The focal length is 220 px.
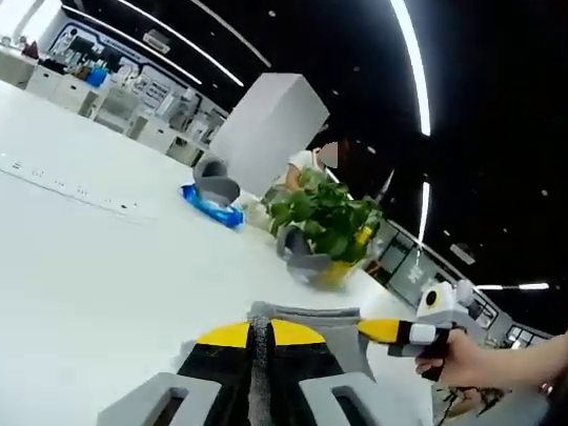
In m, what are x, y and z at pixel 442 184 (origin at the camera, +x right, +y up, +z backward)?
(2.910, 0.539, -3.303)

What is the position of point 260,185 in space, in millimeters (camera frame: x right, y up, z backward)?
(-377, 438, -3537)

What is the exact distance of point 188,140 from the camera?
2563 millimetres

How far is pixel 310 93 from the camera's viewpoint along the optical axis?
3.364m

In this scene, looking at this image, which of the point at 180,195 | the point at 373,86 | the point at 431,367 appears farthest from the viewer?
the point at 373,86

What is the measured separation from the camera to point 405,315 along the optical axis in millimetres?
1012

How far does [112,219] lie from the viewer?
9.21 inches

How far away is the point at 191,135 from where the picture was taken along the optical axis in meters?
3.198

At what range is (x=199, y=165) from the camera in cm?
56.7

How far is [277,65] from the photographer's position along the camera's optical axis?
3.370 meters

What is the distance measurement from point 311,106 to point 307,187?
331.4cm

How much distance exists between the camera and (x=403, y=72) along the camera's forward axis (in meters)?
1.928

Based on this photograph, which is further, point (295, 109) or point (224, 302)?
point (295, 109)

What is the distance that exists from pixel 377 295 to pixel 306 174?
716 millimetres

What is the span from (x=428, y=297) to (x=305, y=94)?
3.713 metres

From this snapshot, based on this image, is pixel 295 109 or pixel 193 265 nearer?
pixel 193 265

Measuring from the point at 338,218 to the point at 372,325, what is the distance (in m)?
0.410

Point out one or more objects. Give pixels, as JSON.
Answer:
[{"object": "broad white table", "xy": [56, 280]}]
